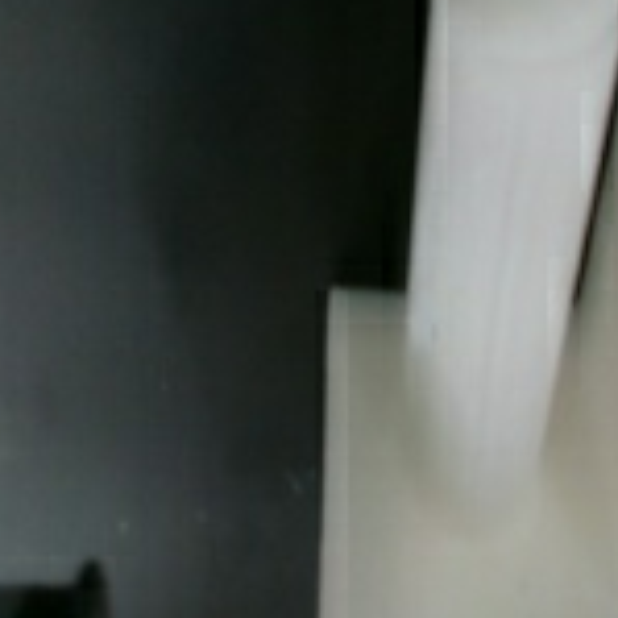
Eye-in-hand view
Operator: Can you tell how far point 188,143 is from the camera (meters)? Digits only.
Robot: 0.076
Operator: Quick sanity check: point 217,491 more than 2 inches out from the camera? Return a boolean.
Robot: True
